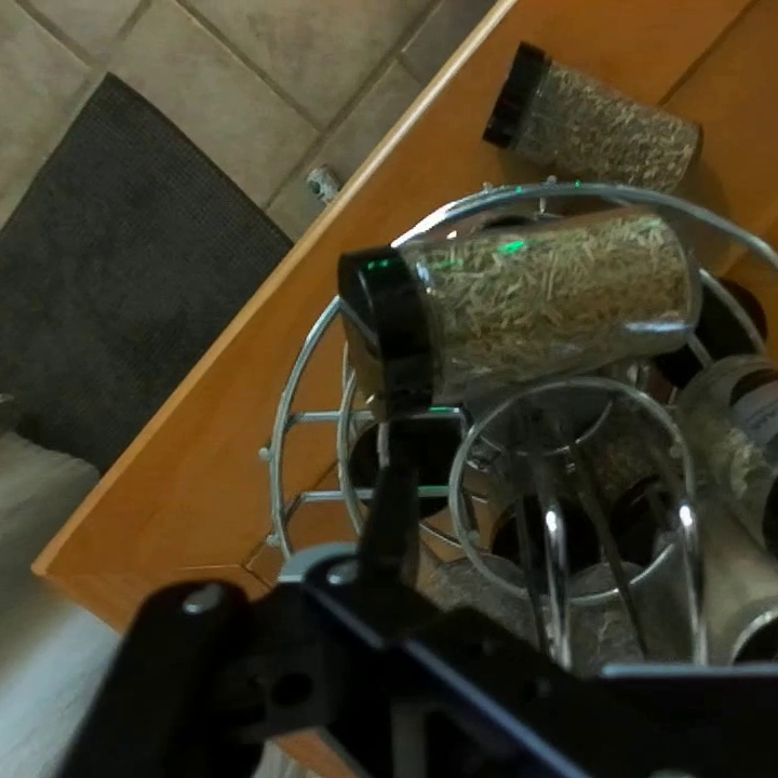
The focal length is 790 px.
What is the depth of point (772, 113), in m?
0.374
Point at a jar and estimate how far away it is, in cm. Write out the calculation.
Position in the image: (506, 306)
Edges: (508, 227), (535, 379)
Span in the image = √((535 − 508)² + (379 − 227)²) = 154 px
Real span ≈ 4.0 cm
Distance from the camera = focal length × real span ÷ span in the image = 790 × 4.0 ÷ 154 = 20.5 cm
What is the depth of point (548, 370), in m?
0.211
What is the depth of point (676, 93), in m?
0.370
